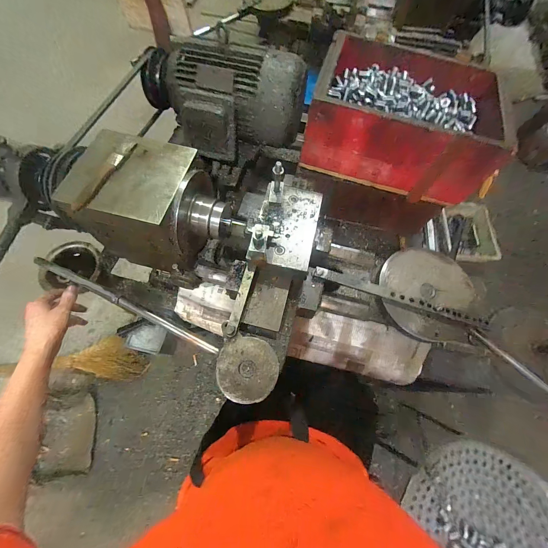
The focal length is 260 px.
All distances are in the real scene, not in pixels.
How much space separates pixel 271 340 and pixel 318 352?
0.181 m

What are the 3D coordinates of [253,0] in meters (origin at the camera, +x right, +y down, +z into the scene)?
(-0.076, -1.006, 0.964)

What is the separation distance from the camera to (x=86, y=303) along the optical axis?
1289 mm

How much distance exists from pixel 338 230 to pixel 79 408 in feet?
4.621

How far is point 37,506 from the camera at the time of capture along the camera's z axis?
1068mm

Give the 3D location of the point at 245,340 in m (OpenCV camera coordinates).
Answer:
(-0.048, 0.113, 0.447)

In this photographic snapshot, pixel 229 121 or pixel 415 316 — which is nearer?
pixel 415 316

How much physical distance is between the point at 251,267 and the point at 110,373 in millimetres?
1109

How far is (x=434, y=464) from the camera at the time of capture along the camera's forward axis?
2.010ft

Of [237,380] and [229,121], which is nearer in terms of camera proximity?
[237,380]

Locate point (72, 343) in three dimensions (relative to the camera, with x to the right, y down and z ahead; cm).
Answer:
(-98.9, 33.8, 128.2)

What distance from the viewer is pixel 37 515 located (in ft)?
3.455

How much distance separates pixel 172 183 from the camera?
0.410 m

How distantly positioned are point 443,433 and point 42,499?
5.014ft

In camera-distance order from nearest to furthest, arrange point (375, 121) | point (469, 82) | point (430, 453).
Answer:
point (375, 121)
point (469, 82)
point (430, 453)

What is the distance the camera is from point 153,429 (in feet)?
3.866

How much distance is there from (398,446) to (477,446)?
0.193 meters

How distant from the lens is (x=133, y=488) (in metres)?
1.092

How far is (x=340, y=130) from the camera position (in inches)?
19.10

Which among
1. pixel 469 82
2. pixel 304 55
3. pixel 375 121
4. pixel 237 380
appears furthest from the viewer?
pixel 304 55

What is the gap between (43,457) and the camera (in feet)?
3.755

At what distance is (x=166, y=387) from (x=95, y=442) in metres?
0.358

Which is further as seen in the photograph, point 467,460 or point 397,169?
point 467,460
